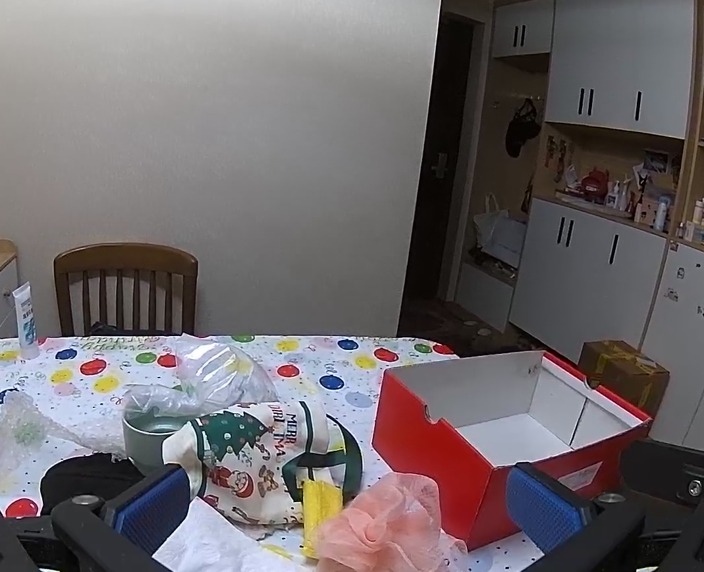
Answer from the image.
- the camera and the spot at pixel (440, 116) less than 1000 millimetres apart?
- No.
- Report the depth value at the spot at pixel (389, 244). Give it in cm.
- About 166.3 centimetres.
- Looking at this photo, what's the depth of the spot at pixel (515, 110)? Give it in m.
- About 3.231 metres.
